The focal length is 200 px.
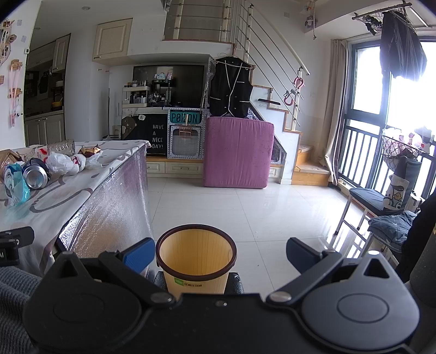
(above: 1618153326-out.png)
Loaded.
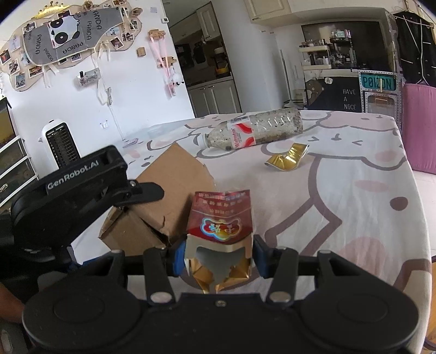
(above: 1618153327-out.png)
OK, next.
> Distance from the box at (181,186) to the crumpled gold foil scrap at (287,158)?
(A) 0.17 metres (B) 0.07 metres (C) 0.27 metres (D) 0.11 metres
(A) 0.17 metres
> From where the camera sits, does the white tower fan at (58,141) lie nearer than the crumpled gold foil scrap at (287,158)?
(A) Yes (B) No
(B) No
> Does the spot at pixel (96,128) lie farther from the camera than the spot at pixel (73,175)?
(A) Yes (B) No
(A) Yes
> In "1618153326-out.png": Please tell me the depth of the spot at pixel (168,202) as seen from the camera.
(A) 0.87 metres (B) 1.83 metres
(B) 1.83 metres
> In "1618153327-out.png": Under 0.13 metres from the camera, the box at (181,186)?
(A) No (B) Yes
(A) No
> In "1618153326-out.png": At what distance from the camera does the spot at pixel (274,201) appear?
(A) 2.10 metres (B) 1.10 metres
(A) 2.10 metres
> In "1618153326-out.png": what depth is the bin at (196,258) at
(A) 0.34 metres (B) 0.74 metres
(B) 0.74 metres
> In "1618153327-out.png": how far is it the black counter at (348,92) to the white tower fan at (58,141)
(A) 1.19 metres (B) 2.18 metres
(B) 2.18 metres
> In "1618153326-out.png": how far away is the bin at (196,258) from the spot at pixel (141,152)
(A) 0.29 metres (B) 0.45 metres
(B) 0.45 metres
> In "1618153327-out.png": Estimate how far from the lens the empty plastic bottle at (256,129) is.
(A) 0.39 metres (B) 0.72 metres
(A) 0.39 metres
